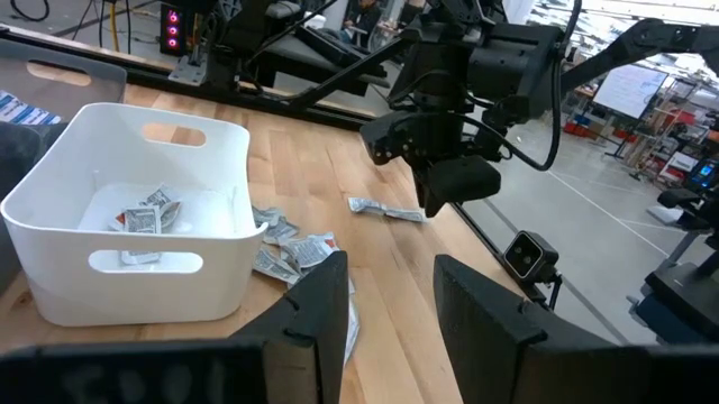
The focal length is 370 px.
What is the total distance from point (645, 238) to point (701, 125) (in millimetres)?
1762

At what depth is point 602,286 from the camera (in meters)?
2.286

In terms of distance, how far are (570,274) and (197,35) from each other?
2.442 metres

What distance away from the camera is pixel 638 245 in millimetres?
3077

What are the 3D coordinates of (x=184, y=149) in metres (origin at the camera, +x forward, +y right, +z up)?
(0.368, -0.180, 0.057)

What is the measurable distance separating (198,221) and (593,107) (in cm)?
518.6

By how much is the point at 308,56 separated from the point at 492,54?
0.756 m

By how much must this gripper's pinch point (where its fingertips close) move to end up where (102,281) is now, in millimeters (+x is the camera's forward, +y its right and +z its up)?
(101, -162, -25)

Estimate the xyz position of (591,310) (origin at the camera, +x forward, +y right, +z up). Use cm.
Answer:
(203.7, 129.3, -58.9)

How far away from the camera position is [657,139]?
4133 millimetres

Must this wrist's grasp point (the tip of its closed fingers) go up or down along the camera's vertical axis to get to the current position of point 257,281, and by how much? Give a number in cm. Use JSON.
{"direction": "down", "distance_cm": 4.5}

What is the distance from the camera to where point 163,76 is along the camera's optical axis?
62.6 cm

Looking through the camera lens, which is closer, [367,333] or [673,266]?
[367,333]

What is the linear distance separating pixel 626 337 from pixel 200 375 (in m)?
2.432

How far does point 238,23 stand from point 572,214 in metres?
3.395

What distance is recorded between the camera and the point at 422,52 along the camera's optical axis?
1.178 ft

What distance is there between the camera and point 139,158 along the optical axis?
356mm

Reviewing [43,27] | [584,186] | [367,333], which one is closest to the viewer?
[367,333]

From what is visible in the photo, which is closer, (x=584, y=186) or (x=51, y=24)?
(x=51, y=24)

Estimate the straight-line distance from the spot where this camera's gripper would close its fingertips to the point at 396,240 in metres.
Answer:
0.327

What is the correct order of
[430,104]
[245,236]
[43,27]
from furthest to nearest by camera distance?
1. [43,27]
2. [430,104]
3. [245,236]

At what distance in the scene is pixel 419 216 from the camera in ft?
1.656

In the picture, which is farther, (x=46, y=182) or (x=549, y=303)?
(x=549, y=303)

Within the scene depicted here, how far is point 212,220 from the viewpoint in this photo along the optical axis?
0.355m

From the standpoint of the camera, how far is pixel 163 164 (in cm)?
36.7

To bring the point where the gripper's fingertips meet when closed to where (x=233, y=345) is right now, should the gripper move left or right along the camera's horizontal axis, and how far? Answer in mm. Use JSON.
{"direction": "left", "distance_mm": 23}

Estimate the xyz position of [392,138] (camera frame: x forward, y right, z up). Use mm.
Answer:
(369, 30, 68)
